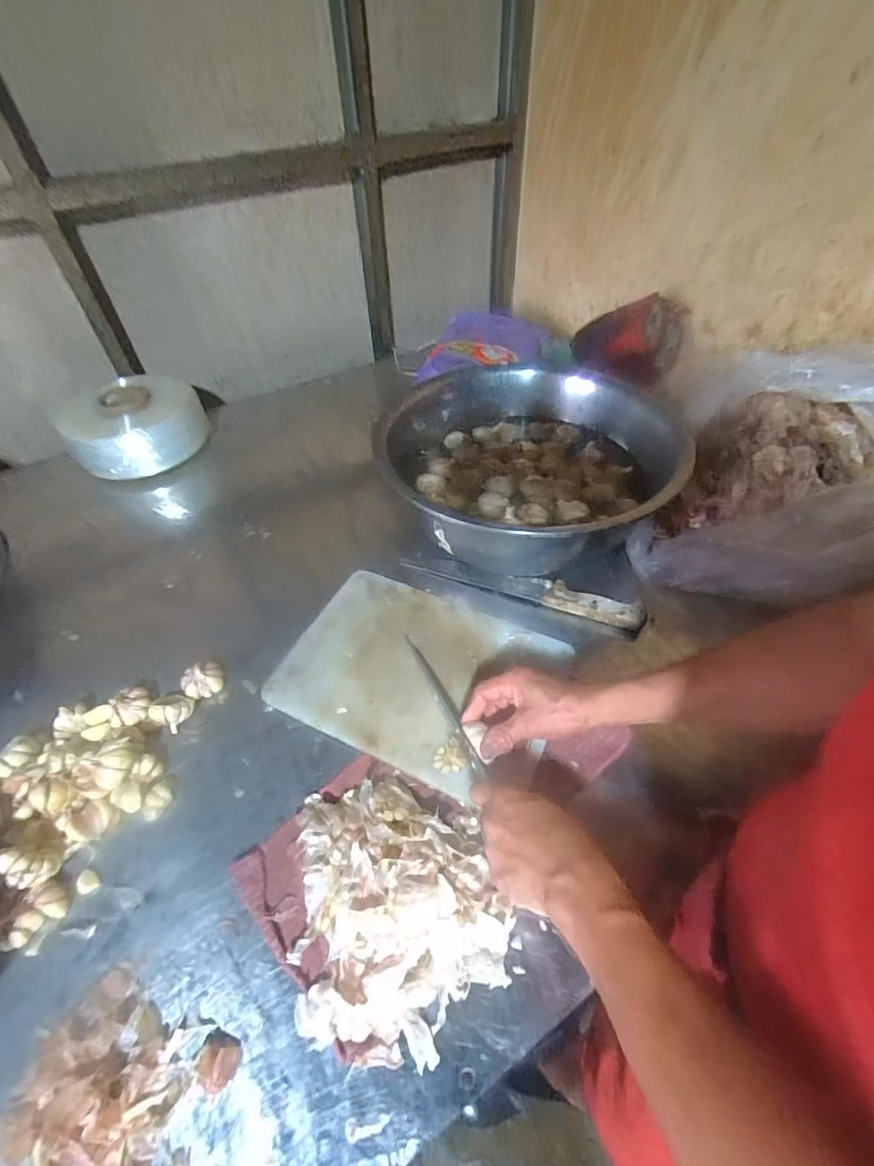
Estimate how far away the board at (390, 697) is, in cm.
61.1
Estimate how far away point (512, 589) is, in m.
0.691
